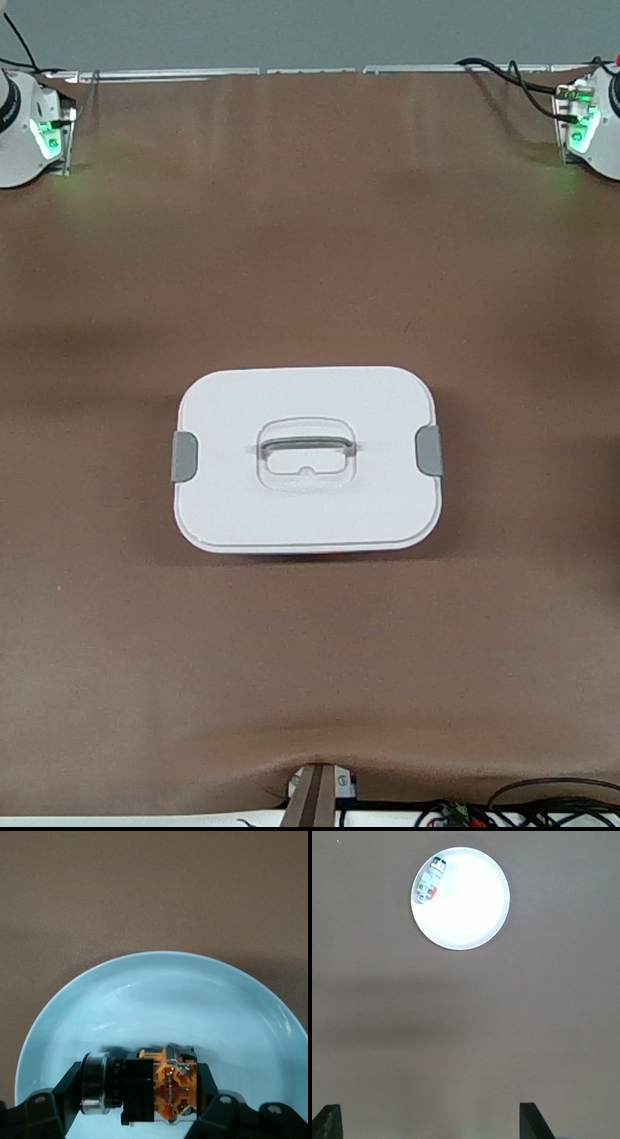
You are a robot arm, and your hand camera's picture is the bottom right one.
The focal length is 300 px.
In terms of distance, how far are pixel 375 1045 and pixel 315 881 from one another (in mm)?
346

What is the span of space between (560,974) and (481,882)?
238 mm

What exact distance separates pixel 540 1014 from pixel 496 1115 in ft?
0.820

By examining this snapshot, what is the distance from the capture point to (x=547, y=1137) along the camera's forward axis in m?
0.114

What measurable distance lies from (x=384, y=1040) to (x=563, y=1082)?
399 mm

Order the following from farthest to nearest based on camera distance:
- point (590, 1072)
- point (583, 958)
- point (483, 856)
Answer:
point (590, 1072)
point (583, 958)
point (483, 856)

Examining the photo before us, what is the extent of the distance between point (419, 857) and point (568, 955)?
34.3 centimetres

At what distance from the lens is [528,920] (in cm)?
59.5

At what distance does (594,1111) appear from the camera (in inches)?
26.55

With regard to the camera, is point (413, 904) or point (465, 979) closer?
point (413, 904)

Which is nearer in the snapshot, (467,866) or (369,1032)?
(467,866)

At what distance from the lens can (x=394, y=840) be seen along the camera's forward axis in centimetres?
56.1

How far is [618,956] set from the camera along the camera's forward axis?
0.613 meters

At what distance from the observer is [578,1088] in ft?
2.175

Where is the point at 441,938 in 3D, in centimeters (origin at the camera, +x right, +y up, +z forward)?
(-4.9, 8.9, 58.9)

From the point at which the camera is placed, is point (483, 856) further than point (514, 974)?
No

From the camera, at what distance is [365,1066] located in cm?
64.0

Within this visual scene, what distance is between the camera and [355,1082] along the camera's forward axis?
64.6cm

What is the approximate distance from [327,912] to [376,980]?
0.160 meters

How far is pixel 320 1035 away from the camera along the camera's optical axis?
625mm

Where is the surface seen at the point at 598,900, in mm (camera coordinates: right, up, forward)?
(251, 160, 592)

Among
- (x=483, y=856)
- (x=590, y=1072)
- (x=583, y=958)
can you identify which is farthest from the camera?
(x=590, y=1072)

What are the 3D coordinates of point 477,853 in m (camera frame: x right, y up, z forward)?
(0.021, 0.238, 0.559)
